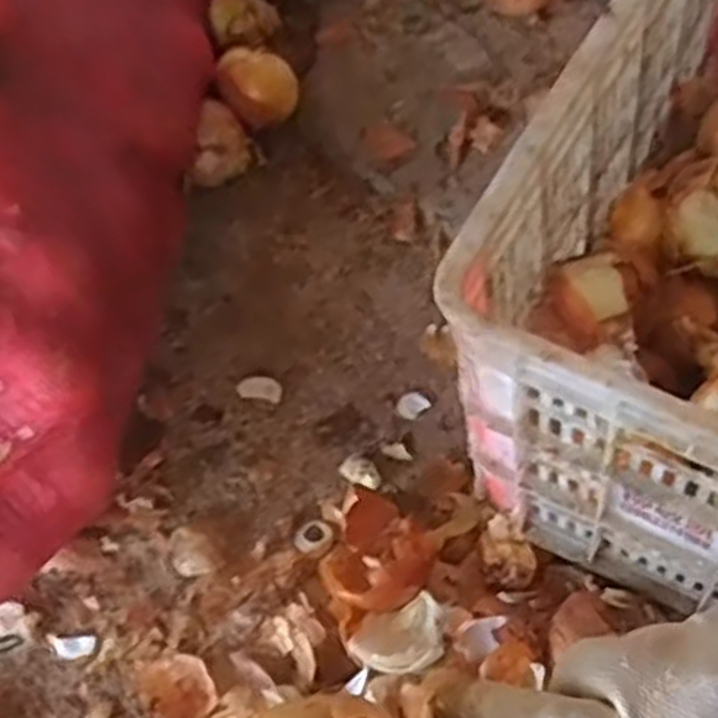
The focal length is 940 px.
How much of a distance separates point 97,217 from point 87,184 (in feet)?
0.09

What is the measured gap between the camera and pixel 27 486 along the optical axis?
0.76m

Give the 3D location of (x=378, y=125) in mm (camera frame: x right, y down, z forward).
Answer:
(31, -231, 1071)

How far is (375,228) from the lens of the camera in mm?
1041

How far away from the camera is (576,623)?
66.8 centimetres

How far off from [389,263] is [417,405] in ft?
0.57

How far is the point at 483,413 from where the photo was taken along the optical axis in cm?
64.9

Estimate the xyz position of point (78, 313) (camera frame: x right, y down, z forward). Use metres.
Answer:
(-0.201, -0.024, 0.785)

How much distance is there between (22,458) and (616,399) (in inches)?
17.86

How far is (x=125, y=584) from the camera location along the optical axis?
842 mm

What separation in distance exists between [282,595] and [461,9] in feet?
2.35

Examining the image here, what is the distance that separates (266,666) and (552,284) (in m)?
0.38

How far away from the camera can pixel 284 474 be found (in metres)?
0.89

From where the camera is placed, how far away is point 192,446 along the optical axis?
92.2cm

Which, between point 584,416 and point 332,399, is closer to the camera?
point 584,416

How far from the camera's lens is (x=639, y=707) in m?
0.25

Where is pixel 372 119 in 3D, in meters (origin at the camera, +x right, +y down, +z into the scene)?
(0.026, -0.243, 1.098)

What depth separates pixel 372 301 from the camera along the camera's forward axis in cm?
98.9

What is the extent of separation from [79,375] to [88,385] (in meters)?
0.01
